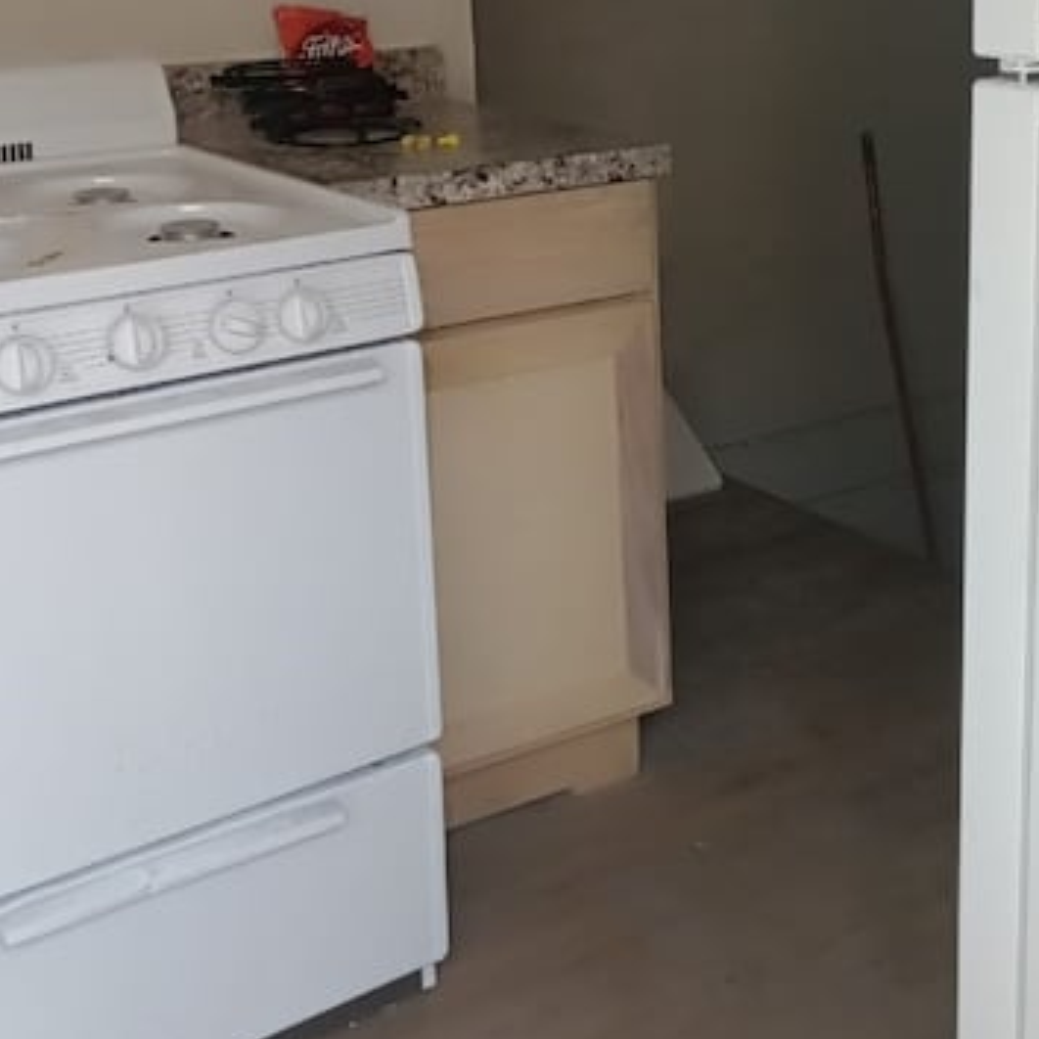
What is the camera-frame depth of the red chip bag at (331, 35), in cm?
260.4
